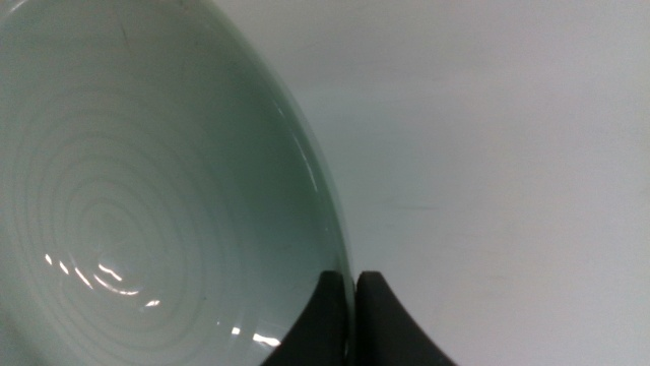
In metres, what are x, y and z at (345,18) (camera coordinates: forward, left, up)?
(0.272, -0.016, 0.099)

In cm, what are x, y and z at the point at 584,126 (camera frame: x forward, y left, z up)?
(25.0, -14.4, 3.2)

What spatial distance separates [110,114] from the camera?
159 millimetres

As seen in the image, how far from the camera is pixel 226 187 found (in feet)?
0.50

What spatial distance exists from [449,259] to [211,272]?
159 mm

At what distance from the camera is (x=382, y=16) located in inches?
10.54

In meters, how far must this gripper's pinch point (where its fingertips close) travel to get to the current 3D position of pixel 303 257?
0.03

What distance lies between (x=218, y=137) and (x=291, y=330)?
8.2cm

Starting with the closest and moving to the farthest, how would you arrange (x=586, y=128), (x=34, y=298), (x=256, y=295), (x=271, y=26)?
(x=256, y=295)
(x=34, y=298)
(x=586, y=128)
(x=271, y=26)

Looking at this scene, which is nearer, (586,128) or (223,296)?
(223,296)

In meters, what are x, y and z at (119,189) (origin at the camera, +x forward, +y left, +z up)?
(0.164, 0.071, -0.002)

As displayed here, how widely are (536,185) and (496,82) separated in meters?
0.06

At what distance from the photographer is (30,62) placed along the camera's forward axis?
16.3cm

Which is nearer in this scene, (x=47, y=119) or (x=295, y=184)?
(x=47, y=119)

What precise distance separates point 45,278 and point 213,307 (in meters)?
0.07

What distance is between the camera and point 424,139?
0.880 ft

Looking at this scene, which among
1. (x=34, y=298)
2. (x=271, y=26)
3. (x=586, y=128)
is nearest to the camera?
(x=34, y=298)

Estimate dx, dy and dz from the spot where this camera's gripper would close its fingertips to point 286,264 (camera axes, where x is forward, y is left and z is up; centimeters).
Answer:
(3.2, 1.8, 0.6)

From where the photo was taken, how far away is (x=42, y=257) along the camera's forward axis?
0.18 metres

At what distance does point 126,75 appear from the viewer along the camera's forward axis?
15.5cm

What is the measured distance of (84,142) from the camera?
16.4 centimetres

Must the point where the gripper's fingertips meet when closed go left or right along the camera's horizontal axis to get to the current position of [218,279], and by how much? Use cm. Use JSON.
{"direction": "left", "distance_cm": 4.2}

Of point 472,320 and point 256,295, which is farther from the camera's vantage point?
point 472,320

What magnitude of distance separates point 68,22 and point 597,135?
0.26m

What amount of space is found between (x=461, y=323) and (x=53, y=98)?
0.23 metres

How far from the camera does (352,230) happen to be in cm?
28.4

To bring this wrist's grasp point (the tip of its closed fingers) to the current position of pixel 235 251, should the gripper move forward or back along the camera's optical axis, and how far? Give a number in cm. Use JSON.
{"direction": "forward", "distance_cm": 3.7}
